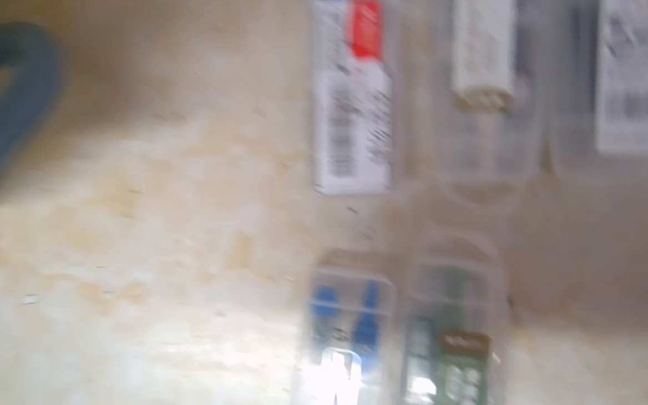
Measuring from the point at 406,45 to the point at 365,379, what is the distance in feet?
0.481

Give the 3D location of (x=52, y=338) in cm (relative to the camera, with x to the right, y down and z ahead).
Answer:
(-15.3, 7.1, 19.3)

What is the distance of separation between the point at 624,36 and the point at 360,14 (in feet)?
0.359

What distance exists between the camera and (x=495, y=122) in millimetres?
174

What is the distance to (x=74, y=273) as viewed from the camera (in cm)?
19.3

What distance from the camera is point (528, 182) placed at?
0.176 m

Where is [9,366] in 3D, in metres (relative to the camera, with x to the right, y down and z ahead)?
(-0.181, 0.088, 0.194)

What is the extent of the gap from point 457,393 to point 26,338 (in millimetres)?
234

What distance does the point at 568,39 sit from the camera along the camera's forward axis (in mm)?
174

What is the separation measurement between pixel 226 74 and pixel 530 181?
15.2 cm

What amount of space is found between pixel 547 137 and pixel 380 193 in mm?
75

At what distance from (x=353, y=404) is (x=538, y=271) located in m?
0.104

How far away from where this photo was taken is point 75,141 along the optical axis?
0.642 feet

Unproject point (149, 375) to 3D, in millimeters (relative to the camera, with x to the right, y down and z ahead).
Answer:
(-94, 87, 187)

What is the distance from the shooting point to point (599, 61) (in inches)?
6.78

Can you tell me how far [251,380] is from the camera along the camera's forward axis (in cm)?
18.3

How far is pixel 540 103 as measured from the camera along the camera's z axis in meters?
0.174

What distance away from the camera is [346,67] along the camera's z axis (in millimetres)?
171
